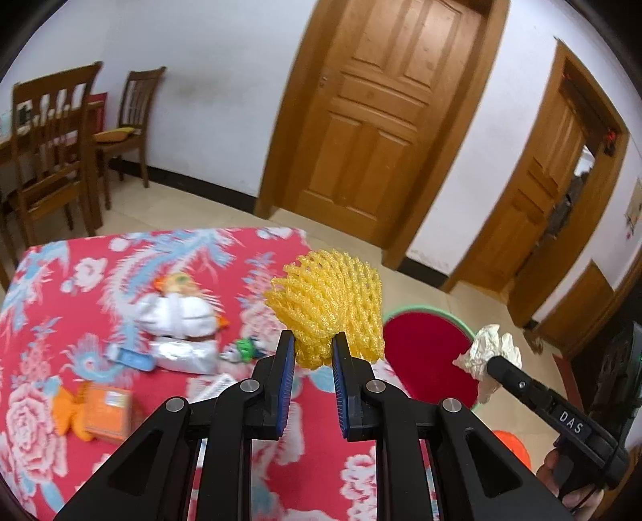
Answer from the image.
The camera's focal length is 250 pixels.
How far into the scene is the spot at (436, 202), counting from the camera?
~1.22m.
Which is nearer to us in this shot, the spot at (276, 95) or the spot at (369, 370)?
The spot at (369, 370).
Would you say the spot at (523, 294) or the spot at (402, 148) is farther from the camera?
The spot at (523, 294).
I'm checking: the spot at (290, 423) further than 0.14m from the camera?
Yes.
Can you tell how far the spot at (359, 236) is from the camera?
~1.70m.
